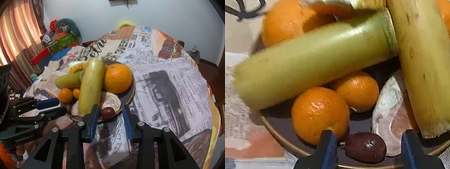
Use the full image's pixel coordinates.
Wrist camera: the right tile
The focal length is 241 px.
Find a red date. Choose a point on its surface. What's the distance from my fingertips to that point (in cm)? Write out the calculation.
Where the fingertips would meet: at (370, 139), depth ≈ 13.1 cm
Red date: at (366, 147), depth ≈ 14.2 cm
Forward = object depth - fingertip depth = 14.2 - 13.1 = 1.1 cm
Right of the fingertips ≈ -0.2 cm
Down from the fingertips ≈ 0.8 cm
Distance = sqrt(forward^2 + right^2 + down^2) = sqrt(1.1^2 + (-0.2)^2 + 0.8^2) = 1.4 cm
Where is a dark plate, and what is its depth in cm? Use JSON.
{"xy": [276, 128], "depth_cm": 14.8}
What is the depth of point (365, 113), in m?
0.18
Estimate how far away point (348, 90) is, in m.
0.16
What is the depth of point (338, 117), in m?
0.14
